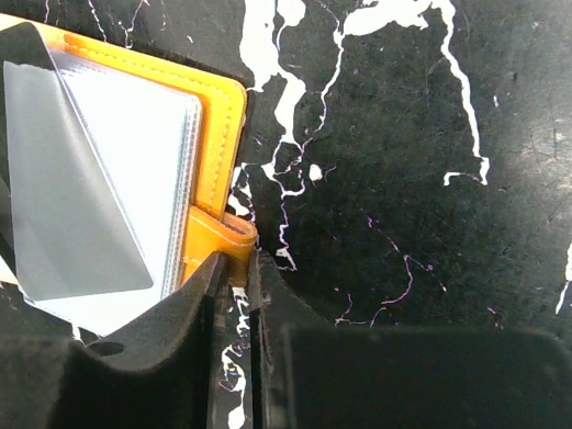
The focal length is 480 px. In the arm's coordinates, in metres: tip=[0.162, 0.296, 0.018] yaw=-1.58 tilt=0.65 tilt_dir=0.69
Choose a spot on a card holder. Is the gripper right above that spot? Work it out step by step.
Card holder: at (216, 233)
Spot straight below the gripper: (235, 261)
Error right in the picture ~ -0.004 m
Error up in the picture ~ 0.010 m
Picture right, in the arm's axes = (cos(yaw), sin(yaw)) = (cos(-1.58), sin(-1.58)) = (-0.009, -1.000)
Picture up, in the arm's axes = (-sin(yaw), cos(yaw)) = (1.000, -0.009)
Move = error right * picture right + error up * picture up = -0.004 * (-0.009, -1.000) + 0.010 * (1.000, -0.009) = (0.010, 0.004) m
New position = tip + move = (0.162, 0.296) + (0.010, 0.004) = (0.172, 0.300) m
Length of the move = sqrt(0.010**2 + 0.004**2) = 0.011 m
Lined up (within 0.02 m)? 0.011 < 0.02, so yes
